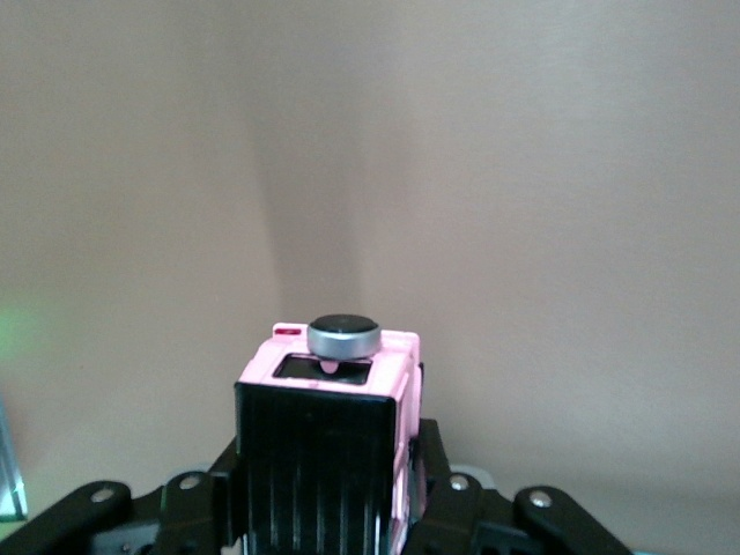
Measured from the camera, the surface at (710, 364) is 26.0 centimeters away.
The estimated depth of the surface at (265, 502) from the camera is 12.3 centimeters.
In camera coordinates, the surface at (120, 45) has a depth of 30.7 centimeters.
Straight-line distance, the surface at (711, 52) to the surface at (176, 145): 32.6 centimeters.
When the surface at (711, 52) and the surface at (405, 345) are compared by camera distance, the farther is the surface at (711, 52).
Of the surface at (176, 145) and the surface at (676, 75), the one sitting further away is the surface at (176, 145).
